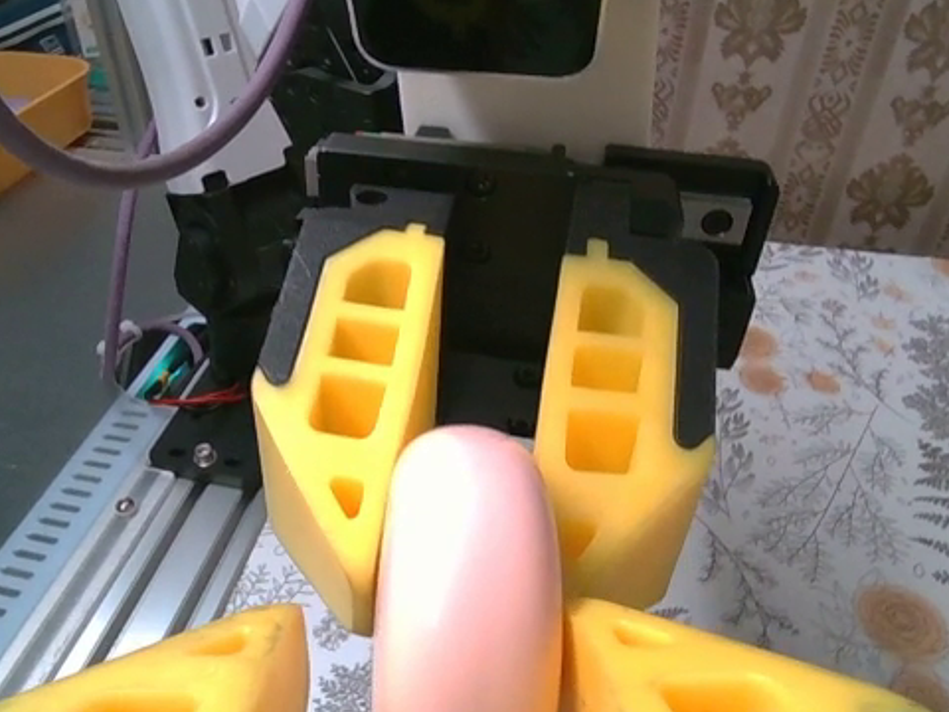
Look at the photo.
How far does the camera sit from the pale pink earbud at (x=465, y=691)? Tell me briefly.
Around 0.08 m.
